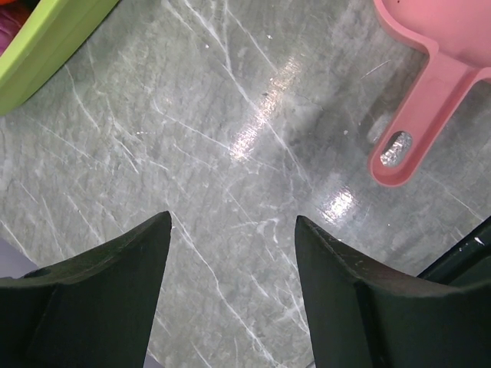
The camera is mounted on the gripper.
Counting only the direction the gripper points, the shallow pink plastic dustpan is ahead of the jaw tips by 0.113 meters.
Looking down the gripper's axis, the fingertips are behind the green tray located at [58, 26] by 0.129 meters.
In the left-right direction, the shallow pink plastic dustpan is displaced from the claw by 0.133 meters right.
To center on the green tray, the arm must translate left.
